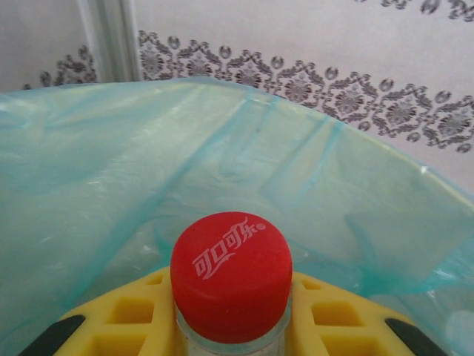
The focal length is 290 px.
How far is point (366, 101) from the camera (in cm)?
33.0
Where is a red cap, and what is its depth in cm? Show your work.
Pixel: (232, 268)
Edges: (171, 277), (291, 277)
Size in pixels = 291 - 171 = 120 px
Real size ≈ 2.7 cm
Depth = focal length * real size / size in pixels = 290 * 2.7 / 120 = 6.5 cm
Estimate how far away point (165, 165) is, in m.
0.172
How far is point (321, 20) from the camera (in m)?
0.281
